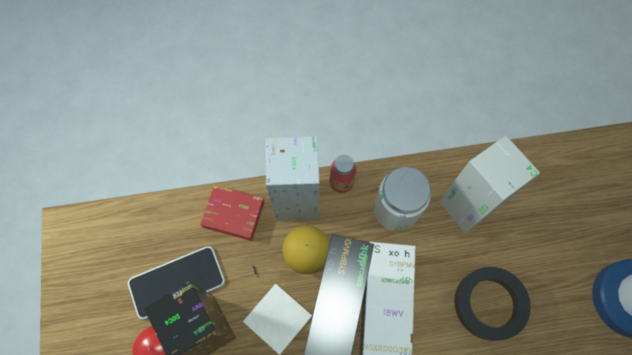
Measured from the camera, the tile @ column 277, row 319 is 84.8 cm away.
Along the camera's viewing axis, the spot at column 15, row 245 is 151.2 cm out.
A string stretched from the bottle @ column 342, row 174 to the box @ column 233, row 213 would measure 19.6 cm.
